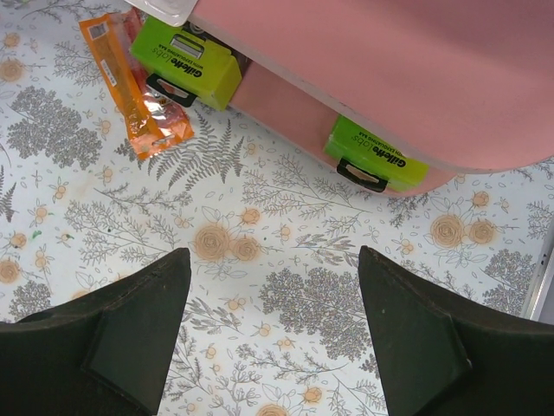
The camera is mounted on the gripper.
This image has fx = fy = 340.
The pink board at 448,78 lies to the gripper's right.
Compared with the fingertips, the orange snack packet at 158,125 sits off to the side by 14.1 cm left.
The forward offset of the orange snack packet at 158,125 from the gripper's fingertips along the gripper's pointing direction is 25.6 cm.
The remaining forward travel before the fingers are even with the pink board at 448,78 is 12.1 cm.
